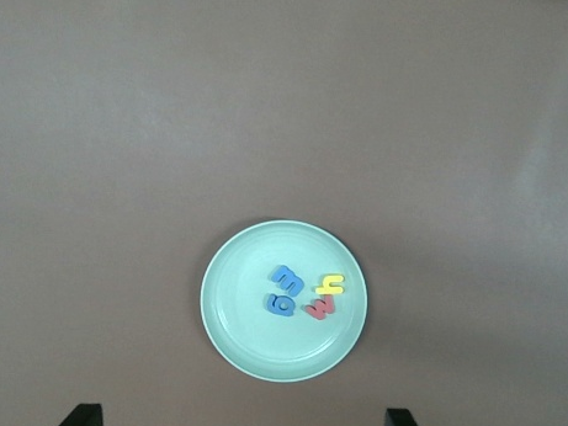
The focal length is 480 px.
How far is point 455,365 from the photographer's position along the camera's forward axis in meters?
0.600

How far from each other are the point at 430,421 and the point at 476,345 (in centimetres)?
11.7

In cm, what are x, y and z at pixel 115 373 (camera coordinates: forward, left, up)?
(59.4, 21.7, -20.7)

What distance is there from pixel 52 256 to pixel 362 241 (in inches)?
15.17

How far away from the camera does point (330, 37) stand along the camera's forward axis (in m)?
0.573

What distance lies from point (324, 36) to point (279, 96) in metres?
0.086

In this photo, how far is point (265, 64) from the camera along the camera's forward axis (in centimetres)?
57.4

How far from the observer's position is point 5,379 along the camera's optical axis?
0.592 meters

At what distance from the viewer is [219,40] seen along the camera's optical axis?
0.571 m

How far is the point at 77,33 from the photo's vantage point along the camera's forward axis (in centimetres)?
56.8

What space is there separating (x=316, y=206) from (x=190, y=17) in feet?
0.866

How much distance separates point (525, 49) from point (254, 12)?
0.320m

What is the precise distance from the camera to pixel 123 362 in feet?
1.947

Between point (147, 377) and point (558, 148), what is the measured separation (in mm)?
583

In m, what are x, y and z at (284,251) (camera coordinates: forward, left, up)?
(0.584, 0.000, -0.048)

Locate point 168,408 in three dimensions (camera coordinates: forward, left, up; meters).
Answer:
(0.598, 0.151, -0.254)

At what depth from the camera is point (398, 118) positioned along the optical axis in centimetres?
58.0

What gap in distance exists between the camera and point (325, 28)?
22.54 inches
